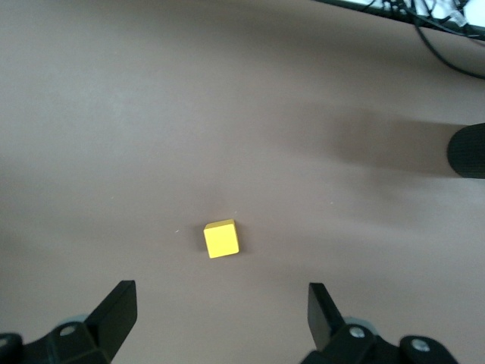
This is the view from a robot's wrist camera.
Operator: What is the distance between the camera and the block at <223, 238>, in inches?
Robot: 19 in
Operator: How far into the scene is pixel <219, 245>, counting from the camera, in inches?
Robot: 19 in
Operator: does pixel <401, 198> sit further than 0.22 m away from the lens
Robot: yes
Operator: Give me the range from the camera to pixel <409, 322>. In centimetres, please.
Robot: 54 cm
